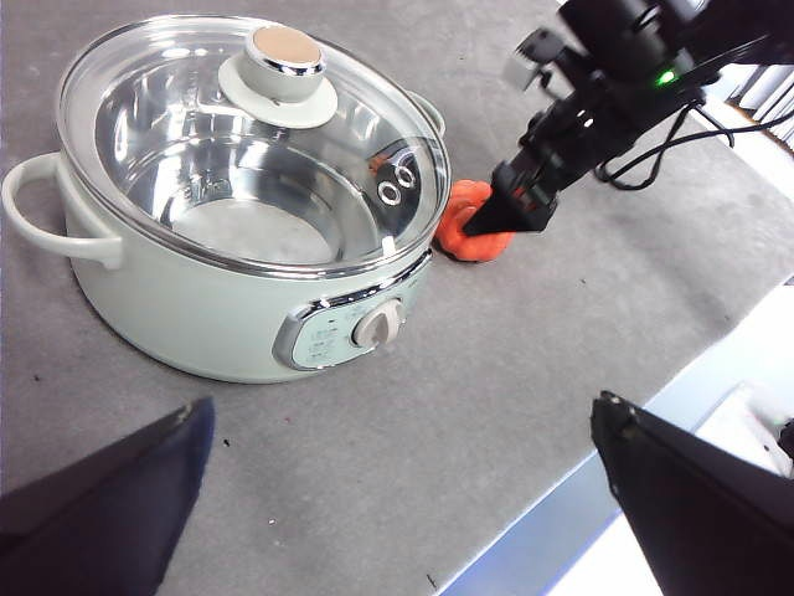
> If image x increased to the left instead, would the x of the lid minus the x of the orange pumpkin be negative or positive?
positive
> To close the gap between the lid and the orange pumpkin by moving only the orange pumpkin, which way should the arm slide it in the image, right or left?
left
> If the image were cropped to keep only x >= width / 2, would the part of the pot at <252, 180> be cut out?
yes
